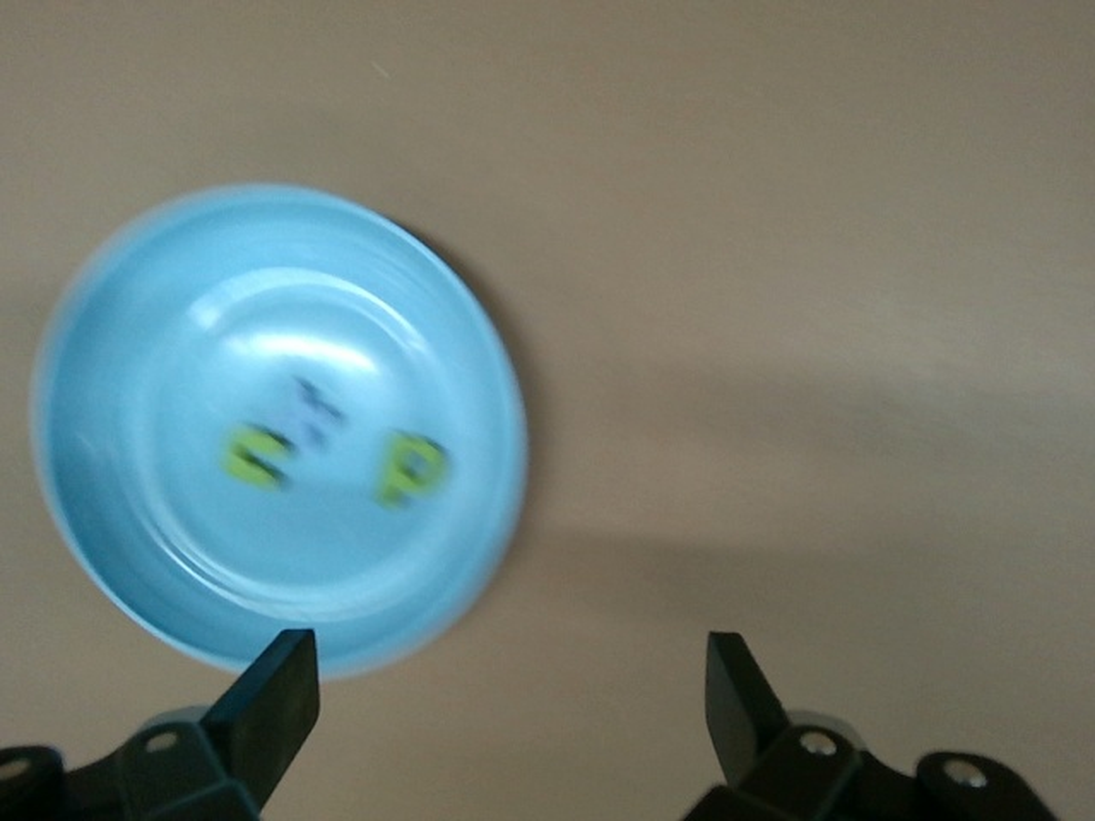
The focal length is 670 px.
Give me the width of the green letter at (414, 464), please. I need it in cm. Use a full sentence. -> The true width of the green letter at (414, 464) is 2.5 centimeters.
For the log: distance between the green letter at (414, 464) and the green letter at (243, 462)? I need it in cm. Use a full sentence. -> In the real scene, the green letter at (414, 464) and the green letter at (243, 462) are separated by 7.3 centimeters, point to point.
